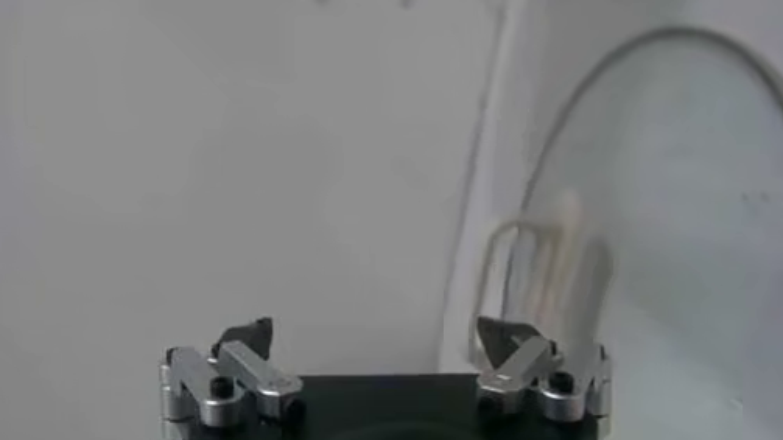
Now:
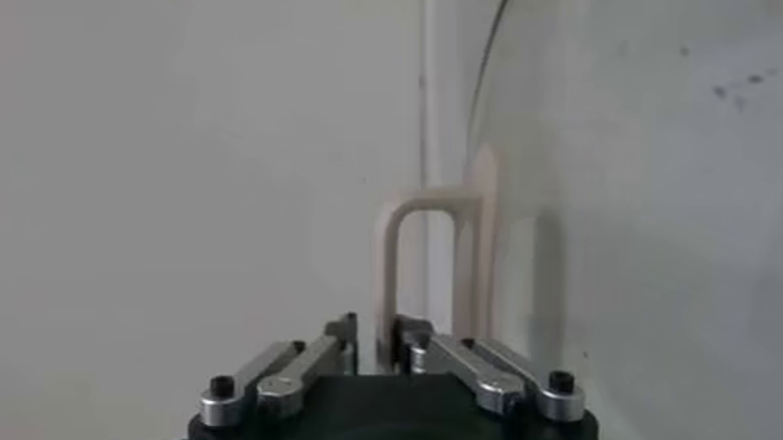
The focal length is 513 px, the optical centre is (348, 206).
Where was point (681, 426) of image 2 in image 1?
[670, 403]
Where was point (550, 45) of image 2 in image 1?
[625, 123]
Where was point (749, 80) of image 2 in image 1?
[763, 197]
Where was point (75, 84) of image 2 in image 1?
[177, 43]
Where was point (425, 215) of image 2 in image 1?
[461, 220]
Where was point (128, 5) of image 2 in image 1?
out of view
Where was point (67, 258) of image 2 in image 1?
[138, 195]
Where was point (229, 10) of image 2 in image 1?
[327, 5]
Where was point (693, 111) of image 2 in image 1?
[724, 205]
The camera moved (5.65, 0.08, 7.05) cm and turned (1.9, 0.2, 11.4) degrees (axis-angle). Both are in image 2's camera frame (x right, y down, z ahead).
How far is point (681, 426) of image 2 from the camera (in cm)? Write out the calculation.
Match in image 1: (670, 403)
Lens distortion: small
Corrected for the turn = (670, 403) rotated by (-1.9, -0.2, -11.4) degrees = (706, 354)
Disparity in y = 354 - 426 = -72 px
Pixels from centre = 354 - 206 = 148 px
Depth = (focal length × move down - pixels from centre × move ahead) / disparity = (513 × 0.08 - 148 × 7.05) / (-72) = (41.04 - 1043.4) / (-72) = -1002.36 / (-72) = 13.9 cm
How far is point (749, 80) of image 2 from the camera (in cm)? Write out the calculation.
Match in image 1: (763, 197)
Lens distortion: small
Corrected for the turn = (763, 197) rotated by (-1.9, -0.2, -11.4) degrees = (751, 133)
Disparity in y = 133 - 80 = 53 px
Pixels from centre = 133 - 206 = -73 px
Depth = (focal length × move down - pixels from centre × move ahead) / disparity = (513 × 0.08 - (-73) × 7.05) / 53 = (41.04 - (-514.65)) / 53 = 555.69 / 53 = 10.5 cm
